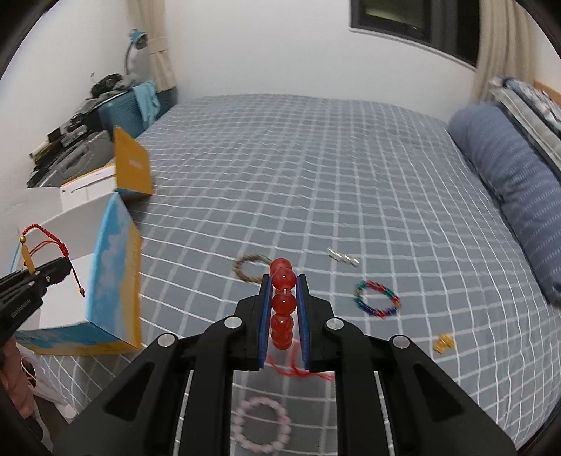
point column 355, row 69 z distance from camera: 78.5 cm
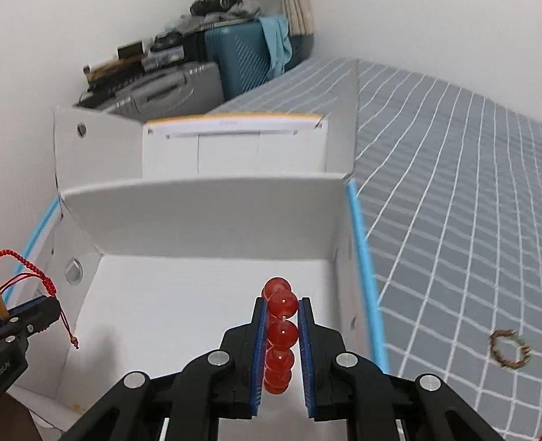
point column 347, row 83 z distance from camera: 26.2 cm
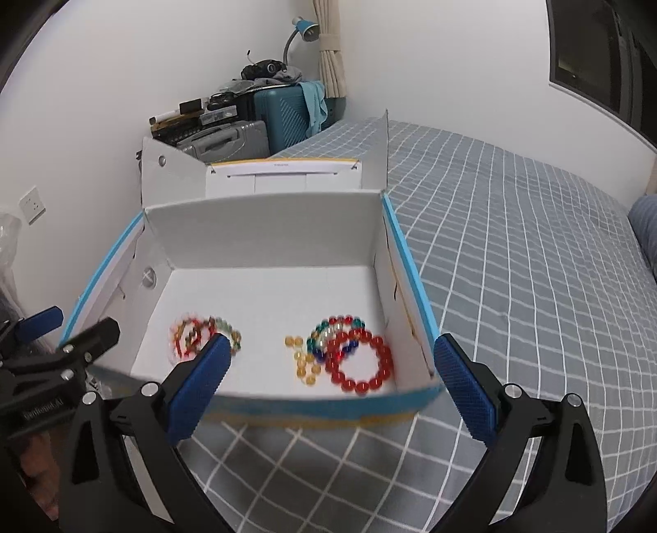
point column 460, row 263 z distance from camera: 37.9 cm
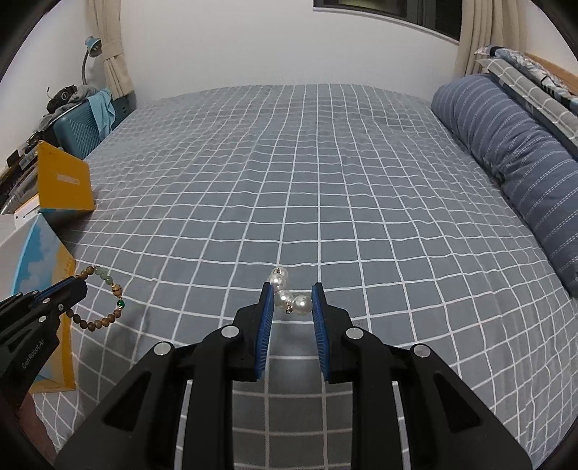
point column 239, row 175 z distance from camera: 41.0 cm
